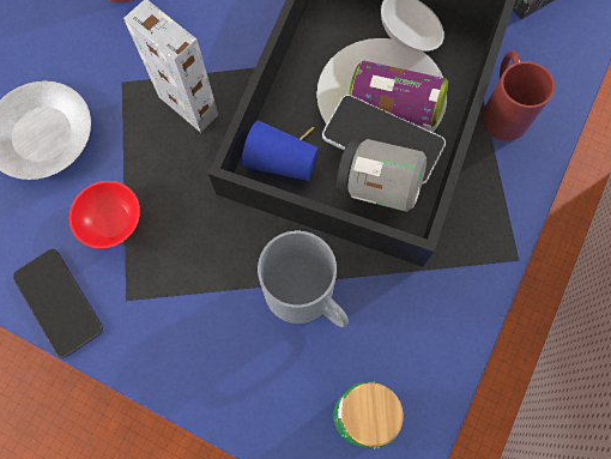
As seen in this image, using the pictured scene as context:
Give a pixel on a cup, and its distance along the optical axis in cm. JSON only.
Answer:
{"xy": [278, 152], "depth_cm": 80.2}

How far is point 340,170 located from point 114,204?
32.7 cm

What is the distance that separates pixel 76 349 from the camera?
30.66 inches

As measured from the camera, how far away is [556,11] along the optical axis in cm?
94.1

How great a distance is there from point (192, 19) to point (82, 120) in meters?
0.234

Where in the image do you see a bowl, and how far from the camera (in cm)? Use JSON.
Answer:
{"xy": [411, 23], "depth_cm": 91.2}

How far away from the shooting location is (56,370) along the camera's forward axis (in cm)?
141.1

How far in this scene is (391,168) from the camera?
0.729 m

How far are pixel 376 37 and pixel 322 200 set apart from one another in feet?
0.898

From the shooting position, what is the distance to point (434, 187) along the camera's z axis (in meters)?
0.850

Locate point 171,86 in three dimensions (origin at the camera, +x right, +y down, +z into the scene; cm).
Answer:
(-17.7, -18.9, 80.2)

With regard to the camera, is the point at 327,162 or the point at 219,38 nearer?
the point at 327,162

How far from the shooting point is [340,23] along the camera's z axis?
932 mm

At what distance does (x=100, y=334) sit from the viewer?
0.791m

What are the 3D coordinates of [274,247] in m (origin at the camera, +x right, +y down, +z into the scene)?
(-0.037, 0.022, 0.735)

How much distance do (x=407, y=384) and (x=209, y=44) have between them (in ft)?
1.876

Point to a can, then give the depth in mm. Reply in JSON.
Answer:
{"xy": [400, 91], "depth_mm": 811}

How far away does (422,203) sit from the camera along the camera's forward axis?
0.843m

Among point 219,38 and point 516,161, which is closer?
point 516,161
